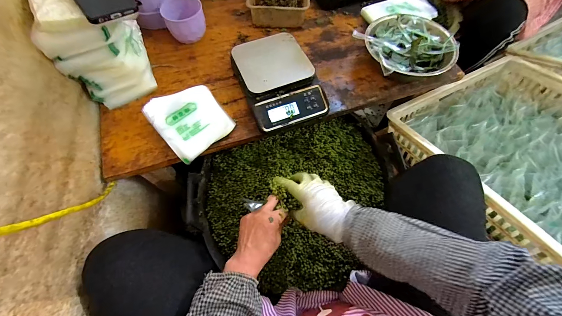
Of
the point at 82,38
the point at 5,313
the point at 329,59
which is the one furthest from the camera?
the point at 329,59

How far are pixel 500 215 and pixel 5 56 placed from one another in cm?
81.9

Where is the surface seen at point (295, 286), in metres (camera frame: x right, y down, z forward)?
(0.031, 0.265, 0.513)

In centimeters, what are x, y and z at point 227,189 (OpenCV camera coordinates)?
(-12.2, 7.3, 57.0)

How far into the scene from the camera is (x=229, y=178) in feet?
1.93

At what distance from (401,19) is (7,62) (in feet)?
2.39

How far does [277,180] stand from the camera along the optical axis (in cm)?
45.9

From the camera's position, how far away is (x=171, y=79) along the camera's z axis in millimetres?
568

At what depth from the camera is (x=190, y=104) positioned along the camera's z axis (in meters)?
0.50

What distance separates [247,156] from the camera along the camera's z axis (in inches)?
23.61

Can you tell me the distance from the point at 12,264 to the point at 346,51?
673 millimetres

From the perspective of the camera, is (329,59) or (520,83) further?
(520,83)

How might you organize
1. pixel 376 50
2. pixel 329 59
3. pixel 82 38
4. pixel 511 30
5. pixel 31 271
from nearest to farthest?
pixel 31 271, pixel 82 38, pixel 376 50, pixel 329 59, pixel 511 30

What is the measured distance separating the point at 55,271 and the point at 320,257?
0.43 m

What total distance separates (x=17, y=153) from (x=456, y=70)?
0.81 metres

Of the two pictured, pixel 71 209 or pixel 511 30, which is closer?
pixel 71 209

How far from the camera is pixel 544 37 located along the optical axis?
2.830ft

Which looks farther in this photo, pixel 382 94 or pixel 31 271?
pixel 382 94

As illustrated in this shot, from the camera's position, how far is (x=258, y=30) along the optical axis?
0.64m

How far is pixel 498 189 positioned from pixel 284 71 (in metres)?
0.50

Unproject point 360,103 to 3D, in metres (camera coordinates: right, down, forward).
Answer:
(0.166, -0.115, 0.522)

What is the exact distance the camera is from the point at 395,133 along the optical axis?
2.002 feet

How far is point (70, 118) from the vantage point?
0.43 meters
